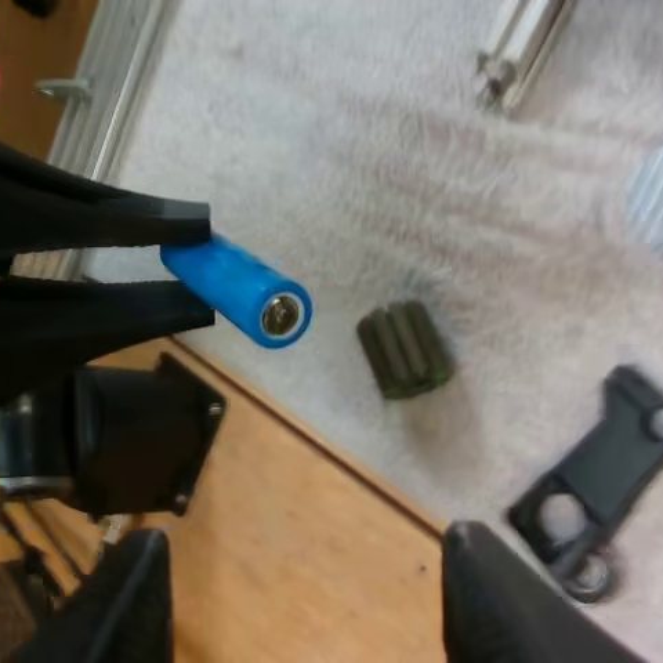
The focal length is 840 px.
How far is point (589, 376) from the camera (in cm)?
39.5
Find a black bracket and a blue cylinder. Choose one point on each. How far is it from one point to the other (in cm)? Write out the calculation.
Black bracket: at (604, 475), depth ≈ 37.2 cm
Blue cylinder: at (267, 304), depth ≈ 20.6 cm
Difference across the image ≈ 16.3 cm
Depth difference = 37.2 - 20.6 = 16.6 cm
Total distance = √(difference across the image² + depth difference²) = √(16.3² + 16.6²) = 23.3 cm
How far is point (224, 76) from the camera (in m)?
0.60
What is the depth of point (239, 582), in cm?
54.1
